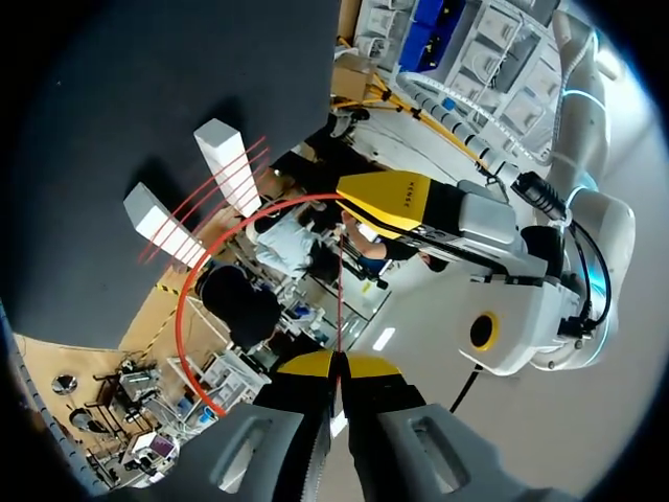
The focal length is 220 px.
Question: Is distance camera to the spot at pixel (436,95) smaller than 3.2 metres?
Answer: Yes.

Question: The spot at pixel (378,348): more than 9.8 metres from the lens or not?
Answer: No.

Question: What depth does the camera see the spot at pixel (205,359) at?
Answer: 3.33 metres.

